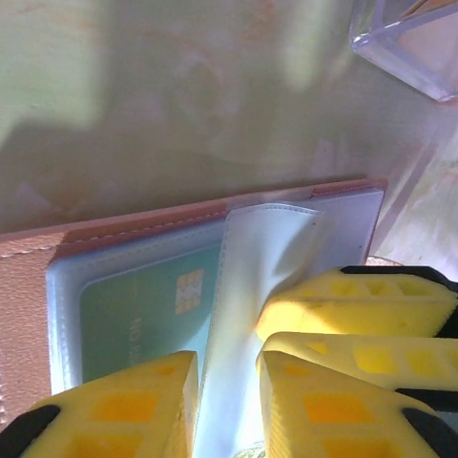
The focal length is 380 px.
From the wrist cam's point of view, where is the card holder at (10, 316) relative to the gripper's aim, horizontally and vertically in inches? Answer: Lining up the fingers on the card holder at (10, 316) means moving them 1.7 inches to the left and 0.9 inches up.
